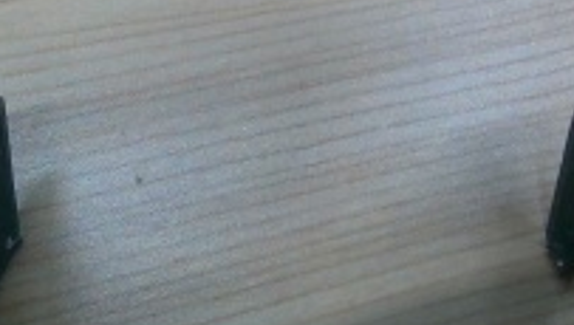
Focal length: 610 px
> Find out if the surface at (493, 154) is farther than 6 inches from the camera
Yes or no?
no
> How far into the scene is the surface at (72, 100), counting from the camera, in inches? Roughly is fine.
approx. 4 inches
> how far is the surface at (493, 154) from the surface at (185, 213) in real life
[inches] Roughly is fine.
approx. 2 inches
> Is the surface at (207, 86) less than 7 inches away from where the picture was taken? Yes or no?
yes
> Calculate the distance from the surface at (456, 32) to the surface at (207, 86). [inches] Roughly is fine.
approx. 2 inches
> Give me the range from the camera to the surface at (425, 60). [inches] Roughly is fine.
approx. 4 inches
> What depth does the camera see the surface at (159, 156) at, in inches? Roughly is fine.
approx. 4 inches
